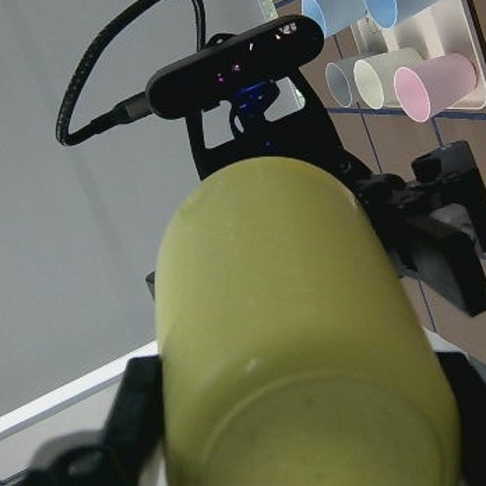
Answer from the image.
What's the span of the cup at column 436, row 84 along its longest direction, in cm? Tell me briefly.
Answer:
10.1 cm or so.
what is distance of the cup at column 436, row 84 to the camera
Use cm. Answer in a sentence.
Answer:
The cup at column 436, row 84 sits about 81.4 cm away.
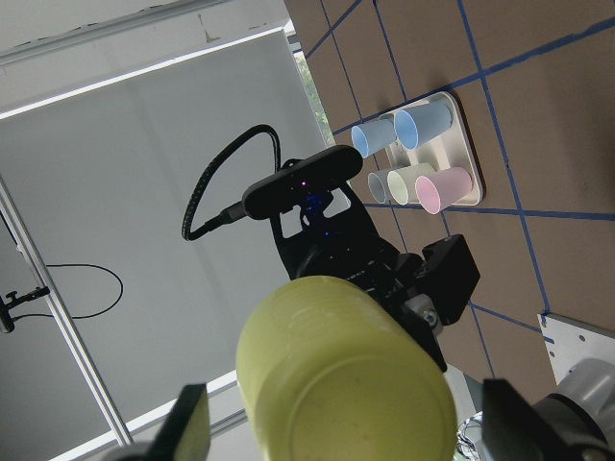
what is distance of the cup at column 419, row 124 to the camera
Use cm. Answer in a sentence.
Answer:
The cup at column 419, row 124 sits about 79.1 cm away.
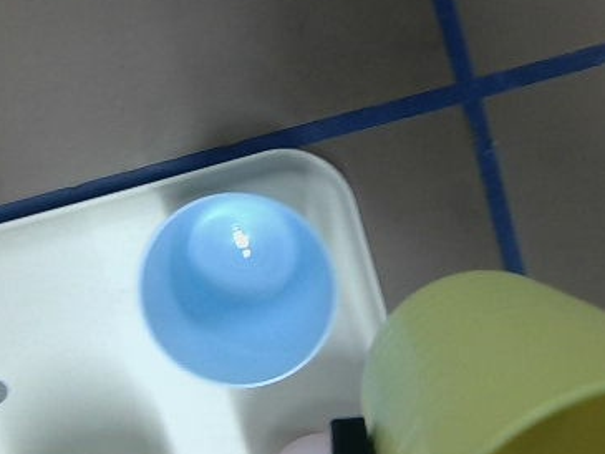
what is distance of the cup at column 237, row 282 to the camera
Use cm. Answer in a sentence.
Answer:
The cup at column 237, row 282 sits about 35.5 cm away.
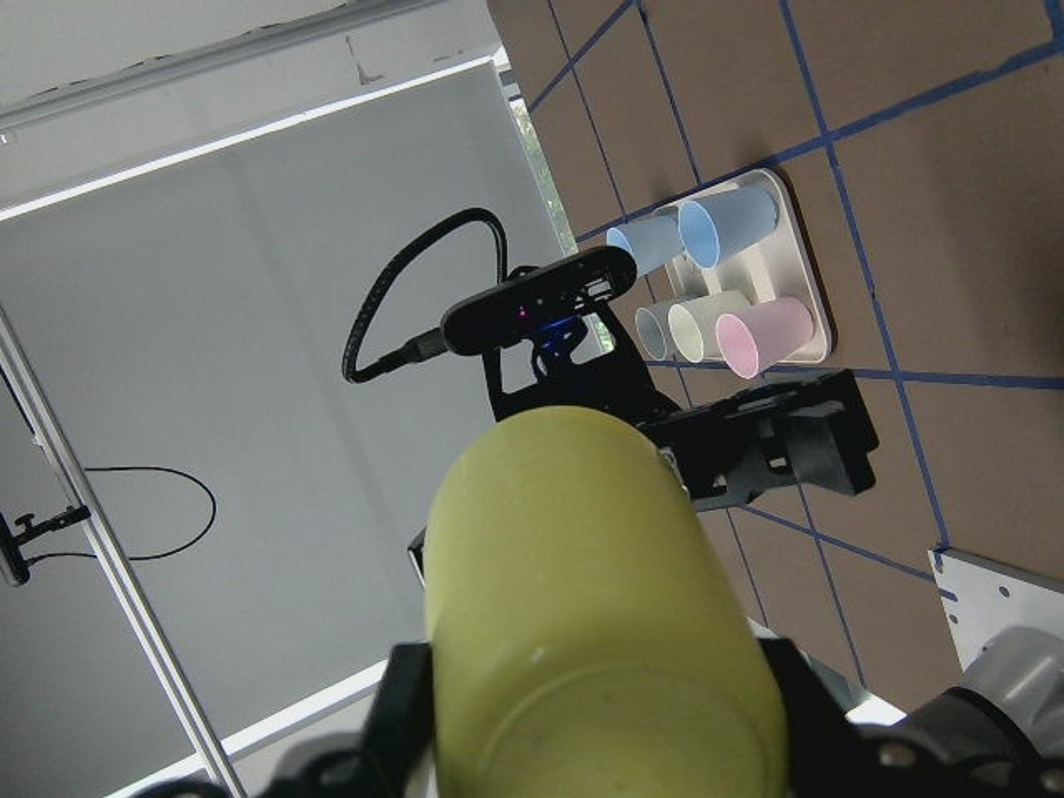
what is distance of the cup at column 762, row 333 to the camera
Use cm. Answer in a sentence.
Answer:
The cup at column 762, row 333 sits about 81.7 cm away.
